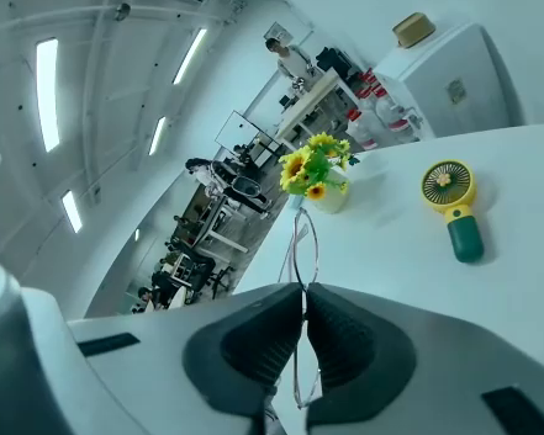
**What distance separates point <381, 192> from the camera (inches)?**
around 13.1 in

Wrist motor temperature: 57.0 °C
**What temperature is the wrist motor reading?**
57.0 °C

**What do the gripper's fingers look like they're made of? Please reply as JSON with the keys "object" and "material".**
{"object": "gripper fingers", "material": "dark plastic or rubber"}

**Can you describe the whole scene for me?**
A gripper with dark fingers reaches over a white table that holds a handheld fan and a pot of yellow sunflowers. Behind it, the view is tilted and shows a large room with long ceiling lights, desks, chairs and several people. A white cabinet with a tan object on top stands near the table, with large clear bottles beside it.

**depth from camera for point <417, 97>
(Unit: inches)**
around 13.0 in

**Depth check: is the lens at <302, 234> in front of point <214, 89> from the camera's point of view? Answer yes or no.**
yes

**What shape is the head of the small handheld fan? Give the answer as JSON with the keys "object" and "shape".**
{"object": "handheld fan head", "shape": "round"}

